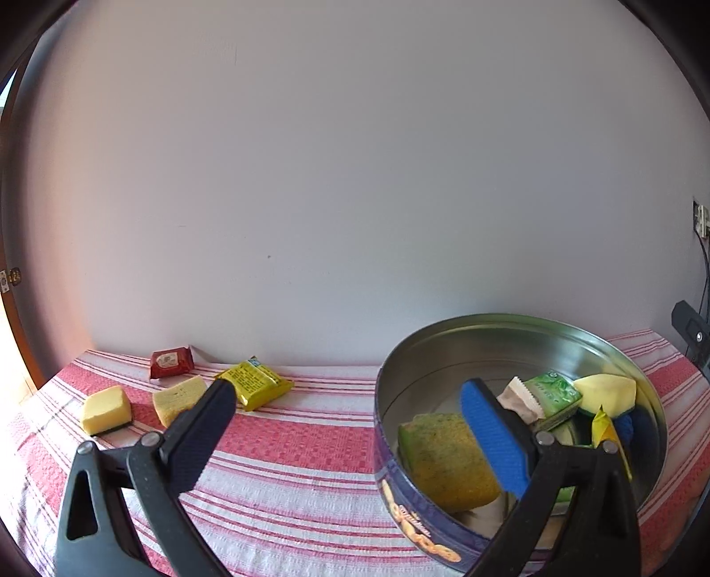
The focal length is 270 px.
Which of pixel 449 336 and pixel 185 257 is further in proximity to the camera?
pixel 185 257

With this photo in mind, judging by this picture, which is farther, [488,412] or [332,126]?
[332,126]

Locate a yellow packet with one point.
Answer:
[255,384]

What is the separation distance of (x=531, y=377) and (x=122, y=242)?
0.592m

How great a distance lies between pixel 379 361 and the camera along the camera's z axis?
0.336 meters

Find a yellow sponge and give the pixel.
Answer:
(608, 391)

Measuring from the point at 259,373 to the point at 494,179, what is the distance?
341 millimetres

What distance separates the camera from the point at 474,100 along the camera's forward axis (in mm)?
212

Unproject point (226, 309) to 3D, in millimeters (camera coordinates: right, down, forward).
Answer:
(-157, 11, 328)

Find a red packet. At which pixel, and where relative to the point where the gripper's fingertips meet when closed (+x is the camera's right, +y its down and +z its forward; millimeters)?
[171, 362], offset (-237, 48, 173)

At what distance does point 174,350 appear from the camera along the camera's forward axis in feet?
1.062

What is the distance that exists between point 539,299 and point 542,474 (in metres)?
0.318

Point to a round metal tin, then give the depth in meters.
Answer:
(496, 323), 0.281 meters

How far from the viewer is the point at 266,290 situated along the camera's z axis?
31.5 cm

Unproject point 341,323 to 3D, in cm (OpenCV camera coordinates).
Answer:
(-0.7, 2.7, 32.2)

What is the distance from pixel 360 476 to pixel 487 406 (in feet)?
0.480

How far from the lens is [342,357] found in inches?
13.29

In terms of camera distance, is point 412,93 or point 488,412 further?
point 412,93

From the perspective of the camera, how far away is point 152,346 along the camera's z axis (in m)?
0.365

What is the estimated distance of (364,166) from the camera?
25.6 centimetres

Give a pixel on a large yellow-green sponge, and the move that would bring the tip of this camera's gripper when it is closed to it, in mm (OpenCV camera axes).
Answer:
(443, 462), offset (56, 59, 1)

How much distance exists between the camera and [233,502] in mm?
153
